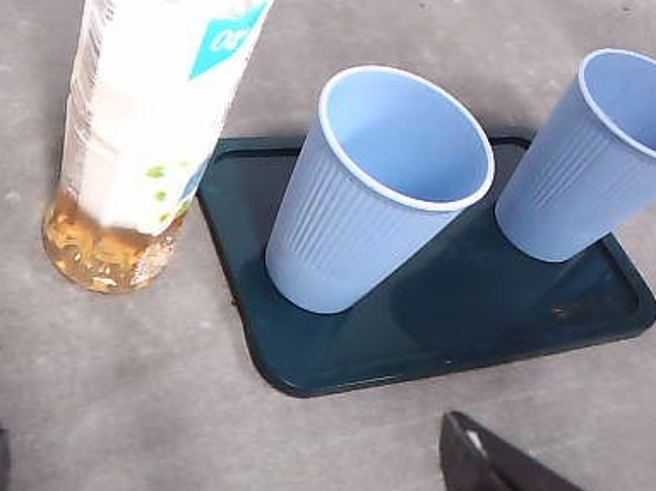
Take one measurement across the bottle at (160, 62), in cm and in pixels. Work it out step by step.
True span ≈ 5.9 cm
Edges: (79, 47), (241, 77)
Apparent span = √((241 − 79)² + (77 − 47)²) = 165 px
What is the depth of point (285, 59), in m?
0.520
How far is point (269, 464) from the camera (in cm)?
35.3
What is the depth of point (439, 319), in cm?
42.3
